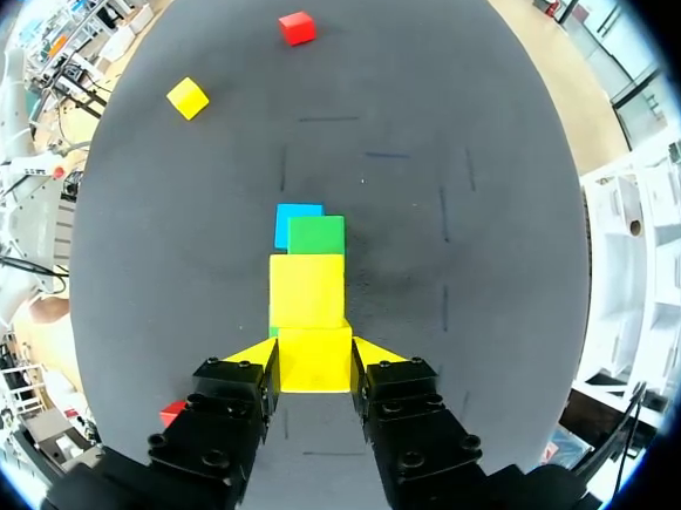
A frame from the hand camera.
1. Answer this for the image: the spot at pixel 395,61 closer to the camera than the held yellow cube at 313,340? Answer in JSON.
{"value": false}
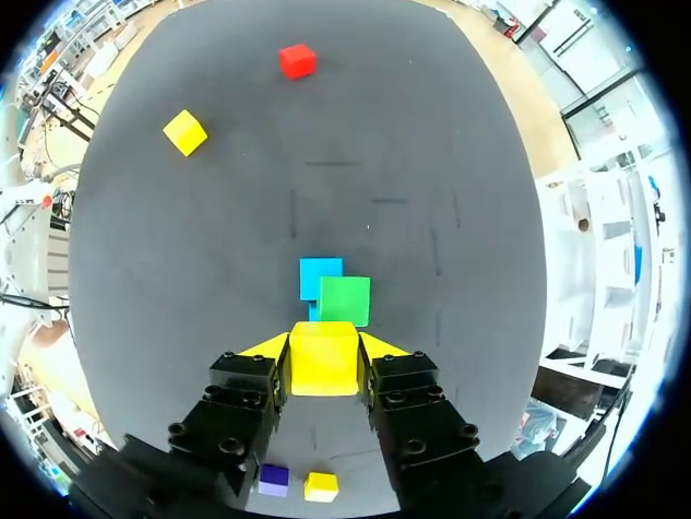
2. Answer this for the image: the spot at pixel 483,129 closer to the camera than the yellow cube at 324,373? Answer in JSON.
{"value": false}
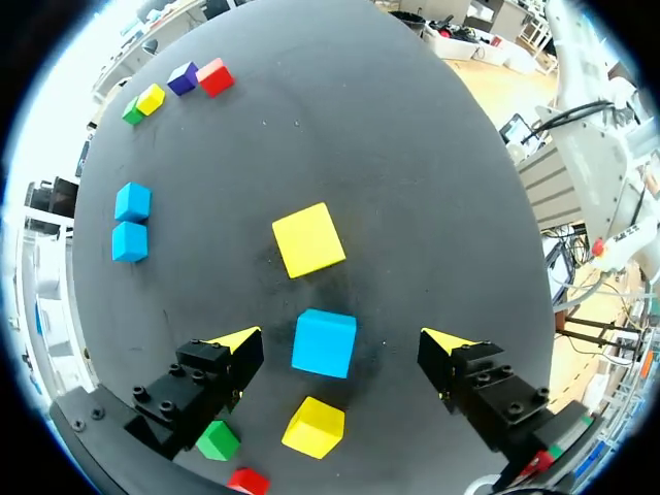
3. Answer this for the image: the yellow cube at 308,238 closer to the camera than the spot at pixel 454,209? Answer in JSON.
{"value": true}
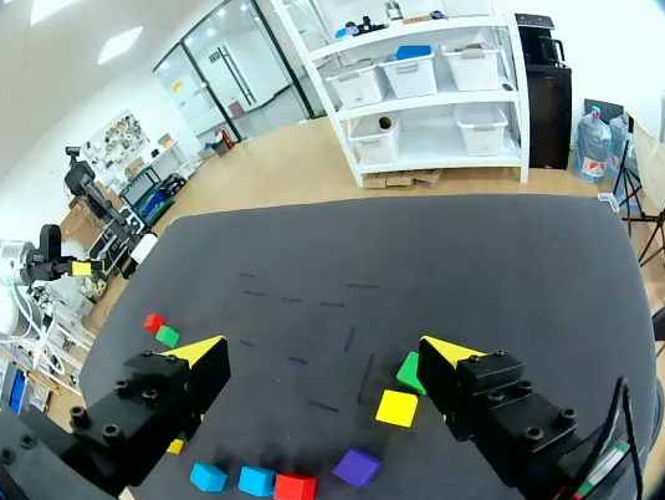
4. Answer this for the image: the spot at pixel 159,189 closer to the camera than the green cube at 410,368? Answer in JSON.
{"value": false}
